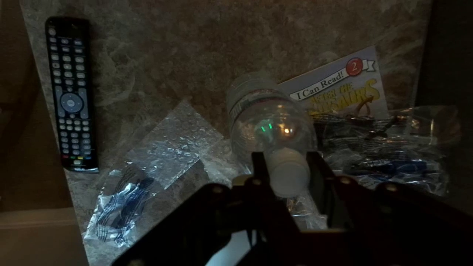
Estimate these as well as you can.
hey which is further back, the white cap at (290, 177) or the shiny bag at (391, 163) the shiny bag
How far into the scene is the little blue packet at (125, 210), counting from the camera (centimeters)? 41.0 centimeters
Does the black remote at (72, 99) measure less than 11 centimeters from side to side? yes
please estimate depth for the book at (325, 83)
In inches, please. 15.6 inches
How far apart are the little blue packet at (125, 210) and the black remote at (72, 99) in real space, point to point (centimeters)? 17.5 centimeters
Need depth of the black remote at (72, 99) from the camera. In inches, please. 14.2 inches
